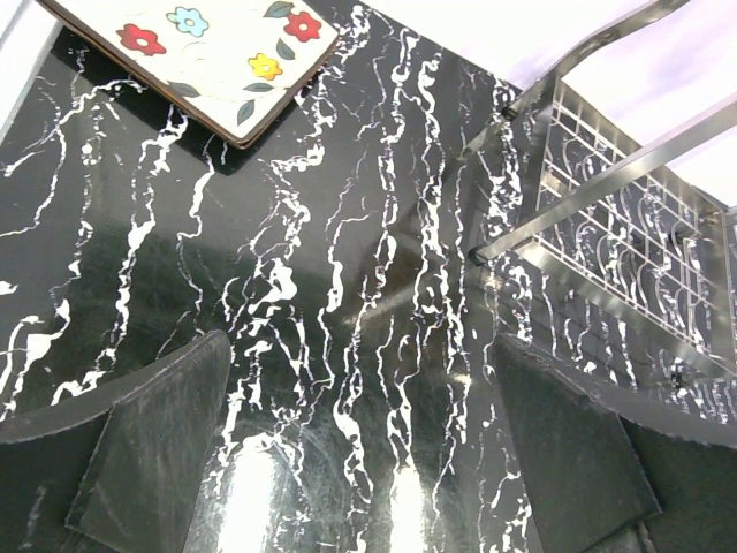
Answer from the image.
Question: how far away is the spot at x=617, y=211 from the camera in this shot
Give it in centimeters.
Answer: 69.8 cm

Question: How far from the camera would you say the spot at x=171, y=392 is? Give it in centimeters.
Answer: 10.0 cm

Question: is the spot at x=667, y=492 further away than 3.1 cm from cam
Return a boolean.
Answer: true

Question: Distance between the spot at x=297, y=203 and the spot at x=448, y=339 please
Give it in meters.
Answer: 0.211 m

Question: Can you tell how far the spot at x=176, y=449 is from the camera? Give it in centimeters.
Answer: 10.4 cm

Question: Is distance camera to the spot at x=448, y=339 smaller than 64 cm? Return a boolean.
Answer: true

